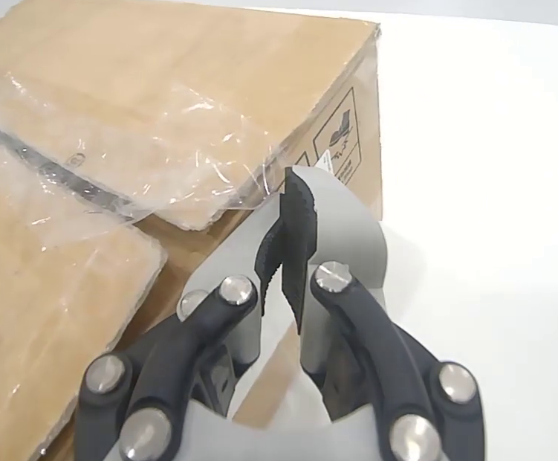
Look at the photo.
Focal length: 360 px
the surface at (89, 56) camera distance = 182 millimetres.
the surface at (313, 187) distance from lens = 110 millimetres.
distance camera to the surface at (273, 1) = 1647 millimetres.
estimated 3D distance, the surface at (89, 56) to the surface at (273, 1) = 1797 millimetres.
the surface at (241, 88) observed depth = 146 millimetres.
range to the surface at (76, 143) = 145 millimetres.
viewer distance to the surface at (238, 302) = 84 millimetres.
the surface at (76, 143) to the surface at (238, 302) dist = 110 millimetres.
